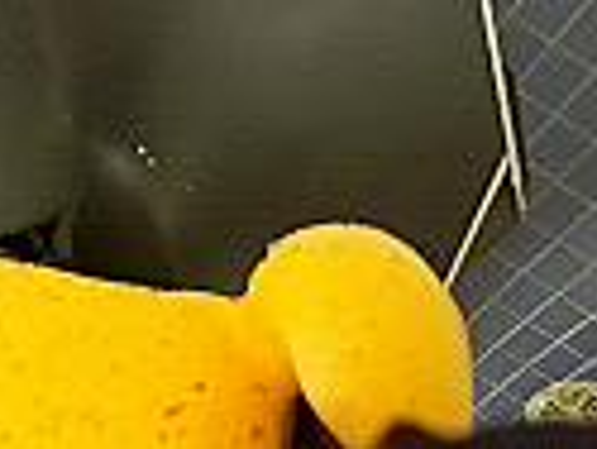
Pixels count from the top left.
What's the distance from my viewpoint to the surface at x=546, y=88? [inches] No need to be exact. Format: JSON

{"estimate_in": 18}

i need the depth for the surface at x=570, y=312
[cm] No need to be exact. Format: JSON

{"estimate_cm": 57}

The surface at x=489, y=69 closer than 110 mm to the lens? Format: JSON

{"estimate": false}

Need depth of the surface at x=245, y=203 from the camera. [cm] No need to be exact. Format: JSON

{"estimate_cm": 23}

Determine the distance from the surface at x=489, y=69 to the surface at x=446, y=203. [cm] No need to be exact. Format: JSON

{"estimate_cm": 6}

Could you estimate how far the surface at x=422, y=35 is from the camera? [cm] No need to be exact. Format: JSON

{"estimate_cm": 19}

